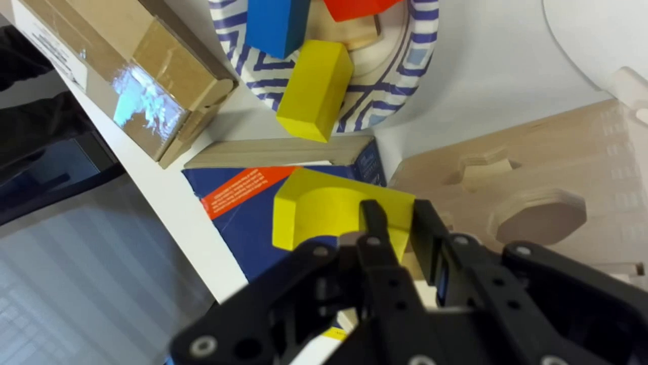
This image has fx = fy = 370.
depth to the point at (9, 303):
66cm.
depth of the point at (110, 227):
76cm.
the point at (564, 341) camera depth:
7cm.
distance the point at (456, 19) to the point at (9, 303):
83cm.
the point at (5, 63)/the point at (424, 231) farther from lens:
The point at (5, 63).
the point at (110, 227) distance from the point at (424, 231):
78cm.
